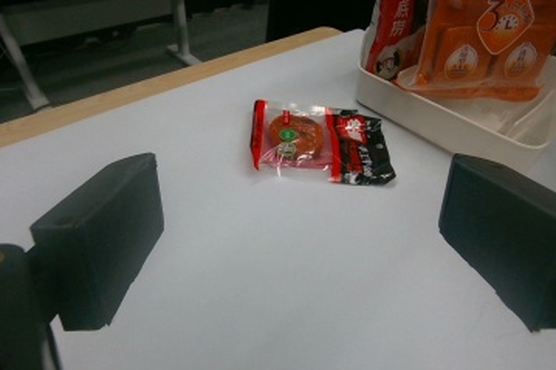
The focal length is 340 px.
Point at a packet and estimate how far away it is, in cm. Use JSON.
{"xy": [305, 137], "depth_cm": 35.9}
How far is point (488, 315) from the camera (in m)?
0.255
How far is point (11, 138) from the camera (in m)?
0.358
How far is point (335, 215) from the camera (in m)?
0.311
